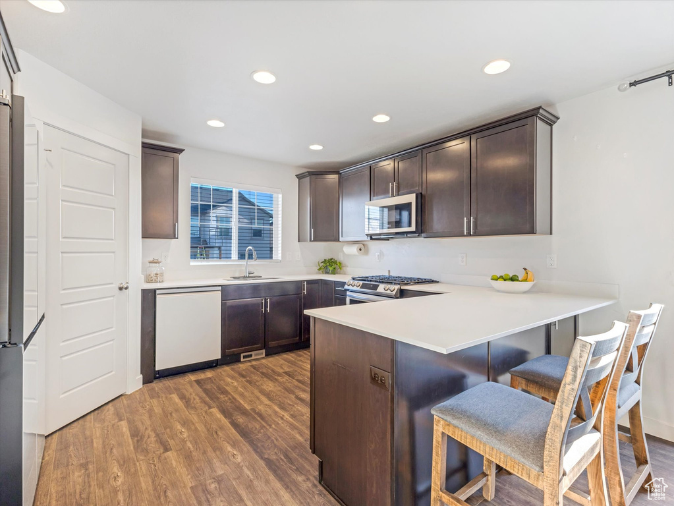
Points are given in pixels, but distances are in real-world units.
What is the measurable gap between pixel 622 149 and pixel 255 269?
3890 mm

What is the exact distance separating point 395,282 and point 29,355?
2753mm

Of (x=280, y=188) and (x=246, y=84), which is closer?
(x=246, y=84)

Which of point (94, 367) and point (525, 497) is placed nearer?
point (525, 497)

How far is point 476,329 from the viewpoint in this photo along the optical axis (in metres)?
1.44

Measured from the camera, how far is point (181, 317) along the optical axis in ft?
10.8

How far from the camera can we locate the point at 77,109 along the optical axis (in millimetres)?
2447

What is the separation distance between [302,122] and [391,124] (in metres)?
0.86

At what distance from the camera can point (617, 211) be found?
241cm

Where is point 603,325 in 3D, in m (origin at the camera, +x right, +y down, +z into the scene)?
(2.01, 0.55, 2.51)

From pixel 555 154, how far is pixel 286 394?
3.02 metres

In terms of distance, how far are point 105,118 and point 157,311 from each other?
1713 millimetres

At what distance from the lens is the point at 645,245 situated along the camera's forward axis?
2.28 metres

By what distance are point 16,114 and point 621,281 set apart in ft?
11.8

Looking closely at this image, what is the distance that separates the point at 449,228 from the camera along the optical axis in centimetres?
316

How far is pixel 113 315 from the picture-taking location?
279 centimetres

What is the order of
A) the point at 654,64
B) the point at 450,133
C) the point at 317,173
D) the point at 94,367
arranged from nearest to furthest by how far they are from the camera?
1. the point at 654,64
2. the point at 94,367
3. the point at 450,133
4. the point at 317,173

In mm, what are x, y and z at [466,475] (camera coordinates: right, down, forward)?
(639, 1100, 1645)

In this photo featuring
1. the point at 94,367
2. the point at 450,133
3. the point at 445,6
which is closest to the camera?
the point at 445,6

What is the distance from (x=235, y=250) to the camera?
4.36 metres

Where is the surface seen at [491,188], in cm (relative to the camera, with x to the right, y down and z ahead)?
(131, -55, 282)

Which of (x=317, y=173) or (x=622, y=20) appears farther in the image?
(x=317, y=173)

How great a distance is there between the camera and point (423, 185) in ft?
11.1
